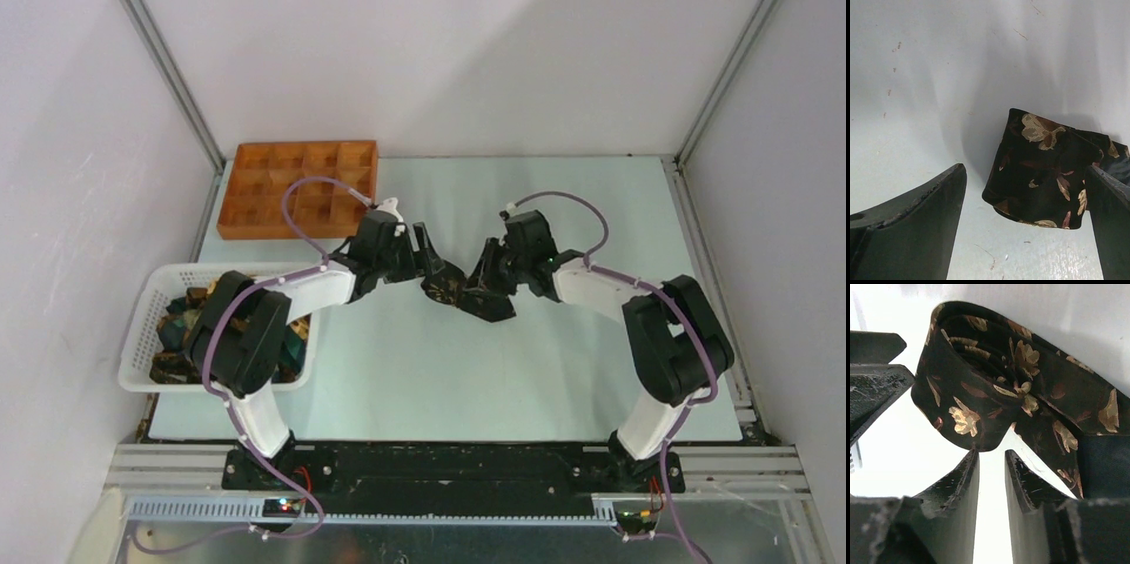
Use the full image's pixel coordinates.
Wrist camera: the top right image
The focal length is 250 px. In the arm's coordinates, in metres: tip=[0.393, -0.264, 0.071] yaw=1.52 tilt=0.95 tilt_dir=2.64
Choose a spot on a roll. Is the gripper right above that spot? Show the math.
Roll: pixel (1043, 175)
Where the gripper would land: (1013, 167)
Offset right in the image ≈ 0.016 m
Offset up in the image ≈ -0.005 m
Image right, in the arm's axes = (cos(yaw), sin(yaw)) = (cos(1.52), sin(1.52)) = (0.051, 0.999)
Image up, in the arm's axes = (-sin(yaw), cos(yaw)) = (-0.999, 0.051)
Move = offset right * image right + offset up * image up = 0.016 * (0.051, 0.999) + (-0.005) * (-0.999, 0.051) = (0.006, 0.016) m
Target = tip + move = (0.393, -0.264) + (0.006, 0.016) = (0.399, -0.248) m
Length of the move = sqrt(0.006^2 + 0.016^2) = 0.017 m
Lined up (within 0.02 m)? 0.017 < 0.02, so yes
